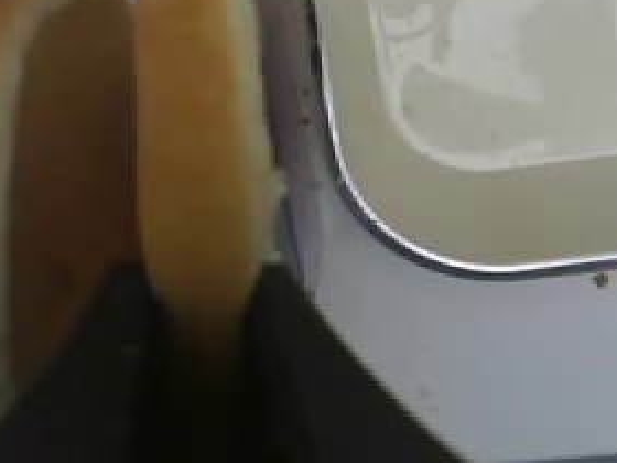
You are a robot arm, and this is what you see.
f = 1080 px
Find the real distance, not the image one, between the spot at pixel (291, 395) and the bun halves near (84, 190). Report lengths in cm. Approx. 7.2 centimeters
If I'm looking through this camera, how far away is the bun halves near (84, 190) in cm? Approx. 15.2 centimeters
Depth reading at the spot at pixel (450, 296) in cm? Approx. 23.1 centimeters
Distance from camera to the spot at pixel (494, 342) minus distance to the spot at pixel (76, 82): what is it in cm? Approx. 8.8 centimeters
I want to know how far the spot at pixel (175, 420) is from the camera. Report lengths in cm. Approx. 11.3 centimeters
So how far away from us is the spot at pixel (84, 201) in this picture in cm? Approx. 15.2 centimeters
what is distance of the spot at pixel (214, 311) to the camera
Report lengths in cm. Approx. 10.9 centimeters
